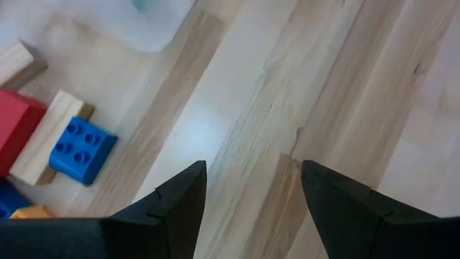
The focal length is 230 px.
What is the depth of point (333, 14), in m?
0.21
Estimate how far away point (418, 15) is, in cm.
21.0
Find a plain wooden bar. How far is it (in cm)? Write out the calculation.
Pixel: (44, 137)
Edge pixels: (26, 182), (77, 99)
Size in pixels = sqrt((77 - 26)**2 + (182 - 99)**2) = 97 px
Physical size ~ 7.6 cm
Depth = focal length * physical size / size in pixels = 230 * 7.6 / 97 = 18.0 cm
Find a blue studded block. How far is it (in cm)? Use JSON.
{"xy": [82, 150], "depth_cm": 17.9}
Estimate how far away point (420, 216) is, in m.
0.06
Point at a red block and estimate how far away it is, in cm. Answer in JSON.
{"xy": [15, 129], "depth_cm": 17.1}
